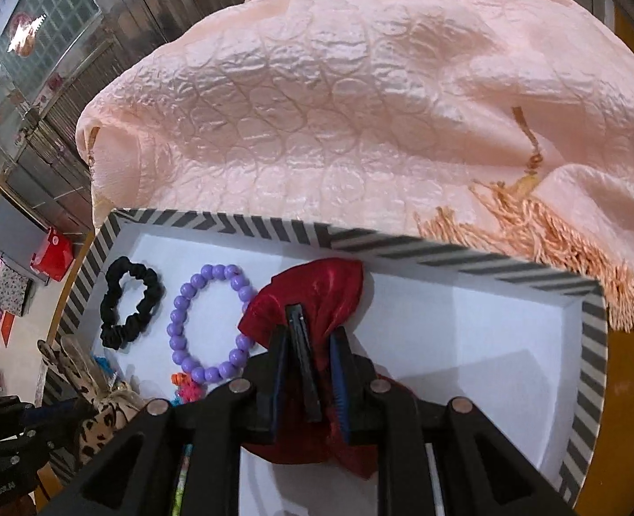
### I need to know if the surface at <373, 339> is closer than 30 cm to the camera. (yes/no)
yes

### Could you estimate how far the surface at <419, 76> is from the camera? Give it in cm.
around 11.4 cm

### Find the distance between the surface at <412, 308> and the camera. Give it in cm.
around 12.7 cm

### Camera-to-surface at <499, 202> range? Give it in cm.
around 14.4 cm

